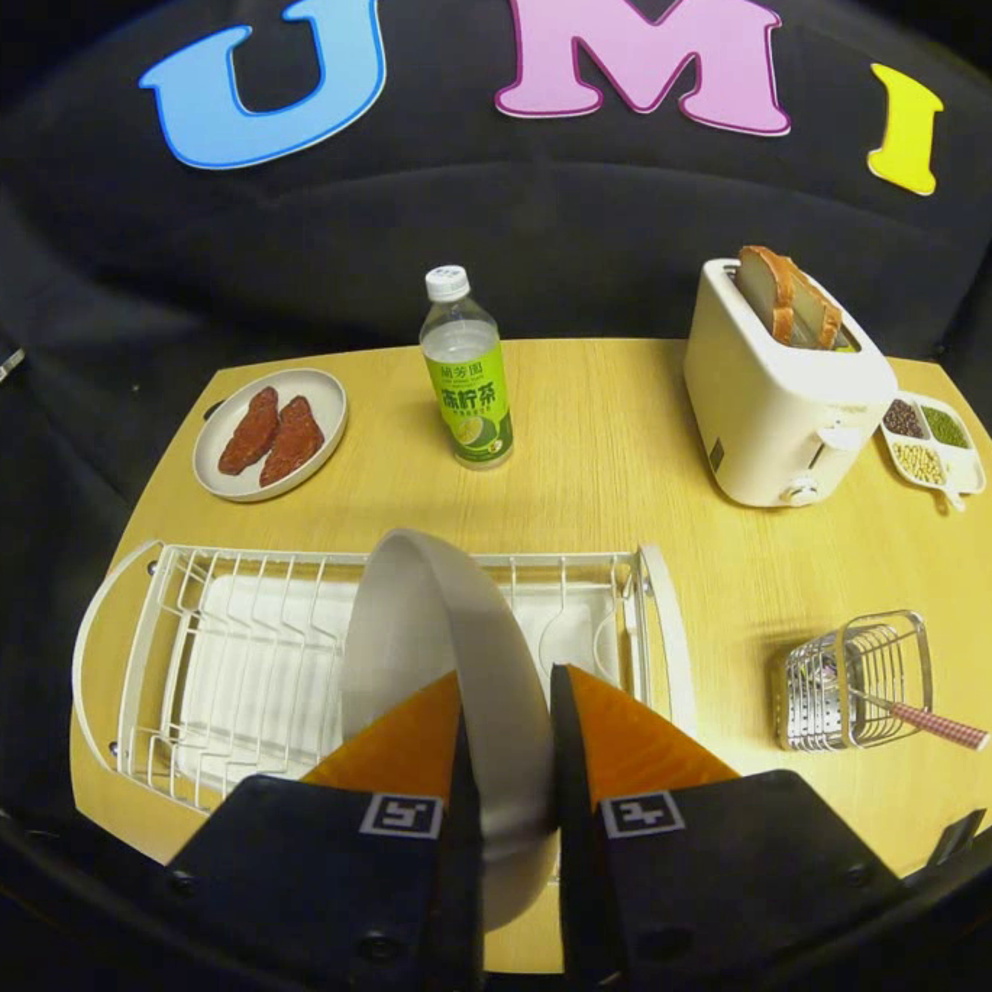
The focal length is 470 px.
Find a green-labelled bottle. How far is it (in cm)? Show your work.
Pixel: (464, 368)
Opposite edges: (429, 375), (502, 359)
Size in pixels = √((502 - 429)² + (375 - 359)²) = 75 px
Physical size ≈ 5.9 cm
Depth = focal length × physical size / size in pixels = 470 × 5.9 / 75 = 37.0 cm
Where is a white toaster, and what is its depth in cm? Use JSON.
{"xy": [787, 397], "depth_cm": 28.7}
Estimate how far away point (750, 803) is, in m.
0.06
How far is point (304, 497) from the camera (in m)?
0.44
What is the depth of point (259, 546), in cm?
40.7
